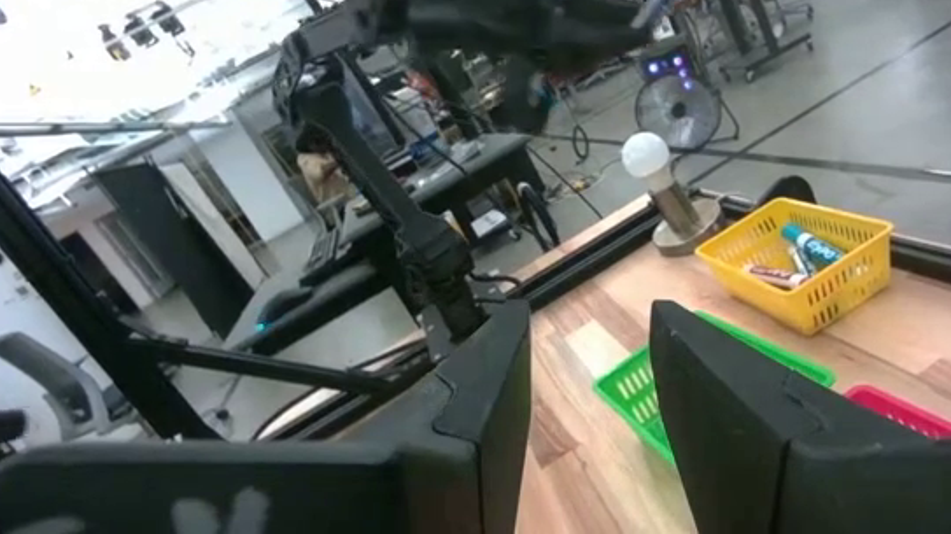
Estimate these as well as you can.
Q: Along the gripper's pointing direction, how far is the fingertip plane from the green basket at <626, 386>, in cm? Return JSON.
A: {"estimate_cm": 29.4}
